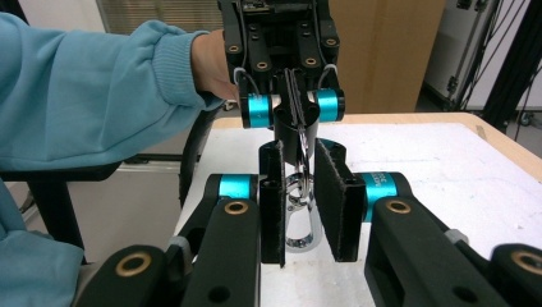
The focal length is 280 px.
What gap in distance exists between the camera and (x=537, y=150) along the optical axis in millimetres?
1738

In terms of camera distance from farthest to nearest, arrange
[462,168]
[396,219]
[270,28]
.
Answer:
[462,168]
[270,28]
[396,219]

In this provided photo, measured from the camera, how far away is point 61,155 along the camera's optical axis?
349 mm

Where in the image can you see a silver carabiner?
(299, 237)

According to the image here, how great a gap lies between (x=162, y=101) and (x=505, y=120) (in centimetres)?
145.6

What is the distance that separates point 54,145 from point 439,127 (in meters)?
0.636

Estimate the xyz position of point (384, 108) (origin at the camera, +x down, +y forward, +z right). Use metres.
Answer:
(-0.322, 1.996, 0.815)

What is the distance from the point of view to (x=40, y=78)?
1.047 ft

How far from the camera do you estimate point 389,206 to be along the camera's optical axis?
69 mm

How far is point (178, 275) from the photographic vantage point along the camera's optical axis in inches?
2.50

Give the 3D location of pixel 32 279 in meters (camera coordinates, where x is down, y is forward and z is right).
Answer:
(0.150, 0.327, -0.282)

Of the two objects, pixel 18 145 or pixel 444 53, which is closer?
pixel 18 145

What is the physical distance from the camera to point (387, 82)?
6.213ft

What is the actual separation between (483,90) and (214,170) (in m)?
1.804

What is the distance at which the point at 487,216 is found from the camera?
343mm

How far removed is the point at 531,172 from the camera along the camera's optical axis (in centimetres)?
44.8

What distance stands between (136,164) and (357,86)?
1.514 m

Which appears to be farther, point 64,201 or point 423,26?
point 423,26
